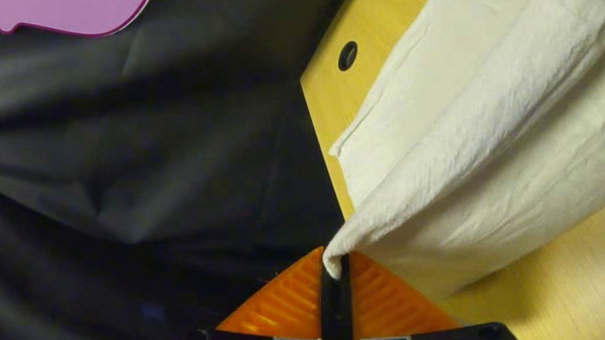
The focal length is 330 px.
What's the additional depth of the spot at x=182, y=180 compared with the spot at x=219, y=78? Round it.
0.09 m

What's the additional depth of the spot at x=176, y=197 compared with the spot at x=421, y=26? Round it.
0.35 m

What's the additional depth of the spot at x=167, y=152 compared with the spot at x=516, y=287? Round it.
0.45 m

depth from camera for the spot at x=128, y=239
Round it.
0.64 m

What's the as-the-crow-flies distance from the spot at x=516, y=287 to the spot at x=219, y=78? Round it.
0.59 m

